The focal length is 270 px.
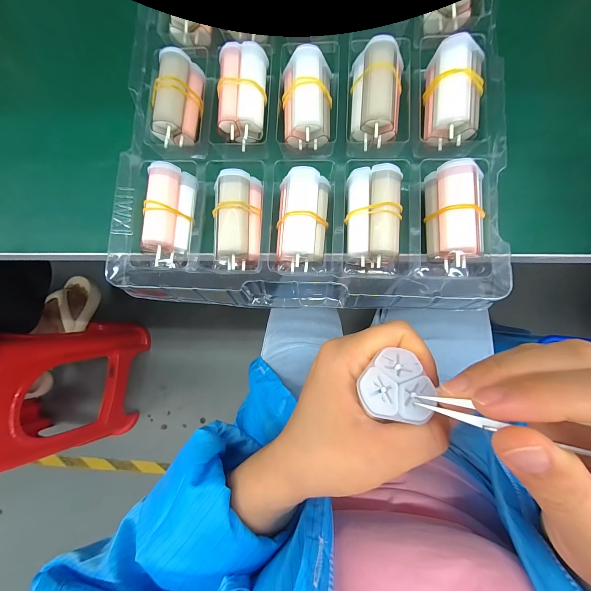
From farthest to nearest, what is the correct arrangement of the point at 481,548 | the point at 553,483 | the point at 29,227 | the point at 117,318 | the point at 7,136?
1. the point at 117,318
2. the point at 29,227
3. the point at 7,136
4. the point at 481,548
5. the point at 553,483

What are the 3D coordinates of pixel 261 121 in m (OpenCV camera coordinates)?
(-0.027, -0.136, 0.212)

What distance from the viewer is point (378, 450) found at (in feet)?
0.425

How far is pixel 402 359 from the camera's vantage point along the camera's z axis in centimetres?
14.3

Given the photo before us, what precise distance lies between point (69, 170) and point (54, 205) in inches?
2.62

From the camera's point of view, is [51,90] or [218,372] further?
[218,372]

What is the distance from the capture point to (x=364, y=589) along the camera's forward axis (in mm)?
143

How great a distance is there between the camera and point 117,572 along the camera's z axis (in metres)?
0.178

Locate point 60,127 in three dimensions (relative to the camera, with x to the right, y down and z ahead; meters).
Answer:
(-0.373, -0.267, 0.432)

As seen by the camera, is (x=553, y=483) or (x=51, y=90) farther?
(x=51, y=90)

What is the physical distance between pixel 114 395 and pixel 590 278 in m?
1.427

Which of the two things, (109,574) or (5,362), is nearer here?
(109,574)

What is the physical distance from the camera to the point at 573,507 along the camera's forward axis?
8.9cm

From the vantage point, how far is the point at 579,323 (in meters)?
0.854

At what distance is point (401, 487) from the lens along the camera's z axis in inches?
9.23

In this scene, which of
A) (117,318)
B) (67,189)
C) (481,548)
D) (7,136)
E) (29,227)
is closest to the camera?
(481,548)

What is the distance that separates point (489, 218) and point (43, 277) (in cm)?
88.9

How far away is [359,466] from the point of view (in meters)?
0.130

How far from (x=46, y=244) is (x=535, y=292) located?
135.9 cm

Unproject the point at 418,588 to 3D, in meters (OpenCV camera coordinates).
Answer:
(0.065, 0.155, 0.143)

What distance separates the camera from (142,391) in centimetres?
91.5

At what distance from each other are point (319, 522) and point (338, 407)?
81mm

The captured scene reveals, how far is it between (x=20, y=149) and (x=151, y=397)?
0.771 m
